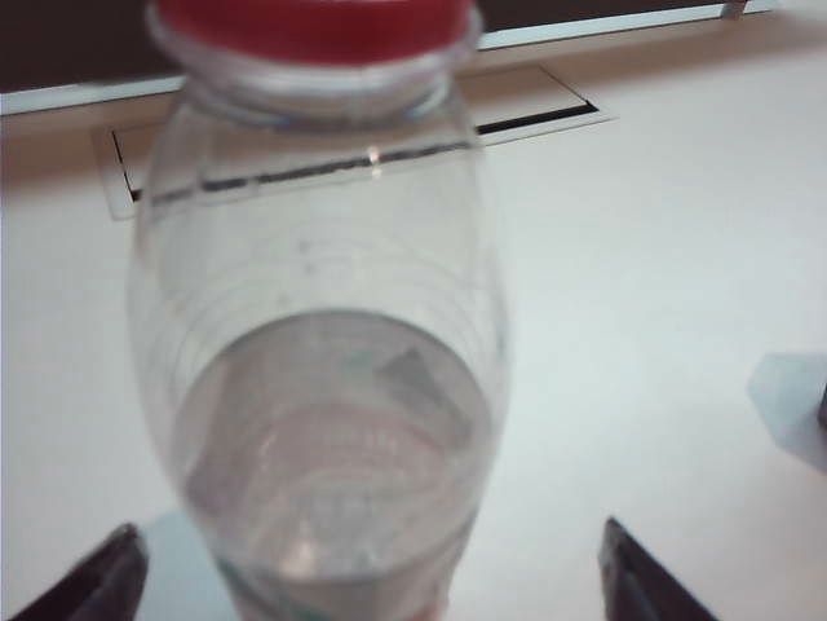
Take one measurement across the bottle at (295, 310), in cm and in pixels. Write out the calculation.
Physical span ~ 20.4 cm
Edges: (128, 310), (505, 310)
Span in pixels = 505 - 128 = 377 px
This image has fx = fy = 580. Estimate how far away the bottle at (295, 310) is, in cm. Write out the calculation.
Depth = focal length * physical span / span in pixels = 580 * 20.4 / 377 = 31.4 cm
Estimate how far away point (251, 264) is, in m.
0.34
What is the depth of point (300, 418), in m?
0.27
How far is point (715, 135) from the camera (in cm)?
49.5
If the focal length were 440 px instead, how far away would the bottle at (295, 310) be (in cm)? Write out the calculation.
Depth = focal length * physical span / span in pixels = 440 * 20.4 / 377 = 23.8 cm
